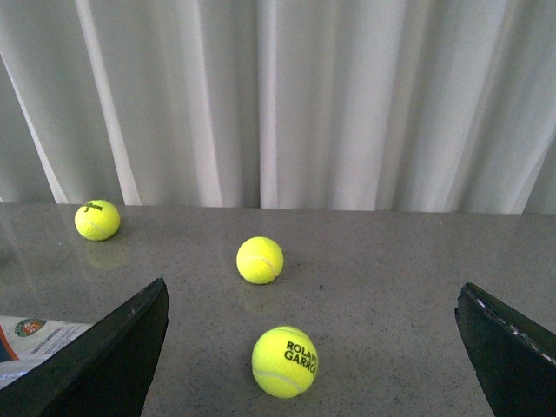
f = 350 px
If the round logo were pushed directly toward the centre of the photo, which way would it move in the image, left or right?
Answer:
right
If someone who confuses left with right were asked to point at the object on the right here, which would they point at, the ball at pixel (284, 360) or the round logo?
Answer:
the round logo
